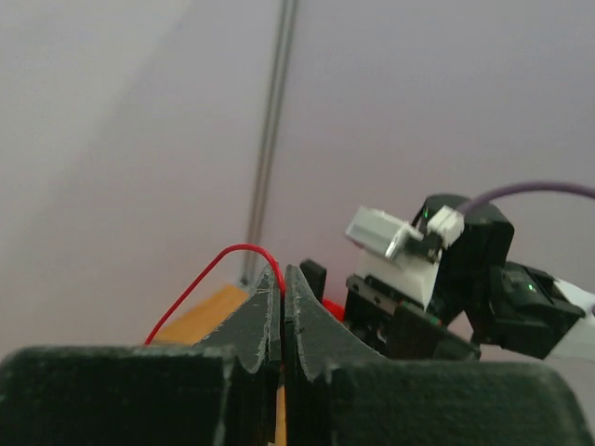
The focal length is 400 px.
Give the depth of the spot at x=467, y=187 relative to the camera. (in inches) Just the number. 30.8
Please estimate how far the spot at x=321, y=255 lies from the spot at x=320, y=167. (in inches) Just the number. 8.8
Which has the lower depth value, the spot at x=464, y=268 or the spot at x=73, y=310? spot at x=464, y=268
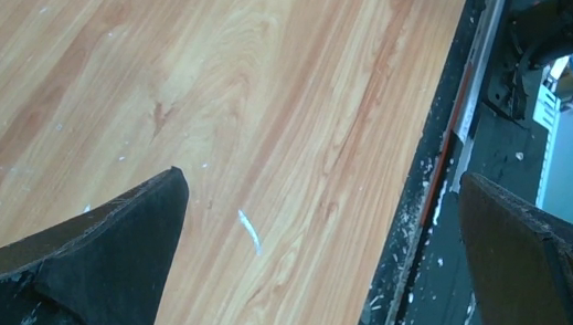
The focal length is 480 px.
Give the depth of the spot at x=330, y=223 relative to the camera. (in inches) Just the number. 14.7
Please estimate how far the spot at x=305, y=143 lies from the spot at x=330, y=223. (in inches) Just the number. 2.6
Which has the lower depth value, the spot at x=93, y=177 or the spot at x=241, y=18? spot at x=93, y=177
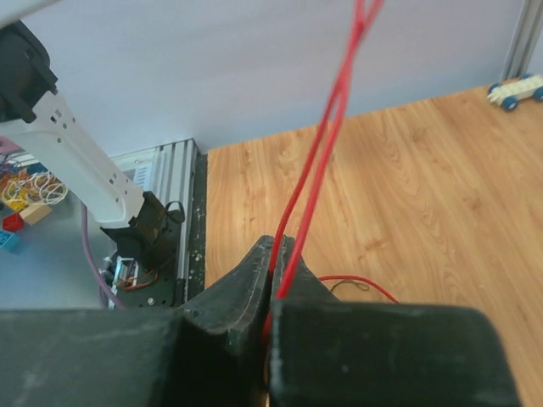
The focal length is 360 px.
Give the depth of the spot at x=151, y=141 relative to the camera. (in inches) Just the number. 33.0
Please estimate how far the spot at x=223, y=120 lies from the spot at x=151, y=141. (in inches) Just the number. 6.8
Which has the lower depth value, the spot at x=432, y=225 or the spot at x=223, y=120? spot at x=432, y=225
